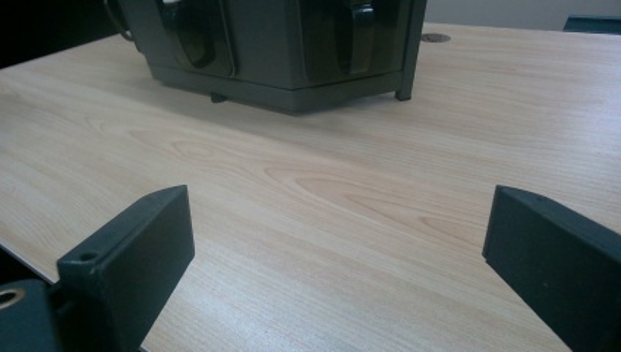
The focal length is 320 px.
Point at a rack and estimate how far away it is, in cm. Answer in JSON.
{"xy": [286, 50], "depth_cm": 25.8}
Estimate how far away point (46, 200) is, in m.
0.223
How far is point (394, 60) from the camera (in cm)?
28.9
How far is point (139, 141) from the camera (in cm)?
28.0
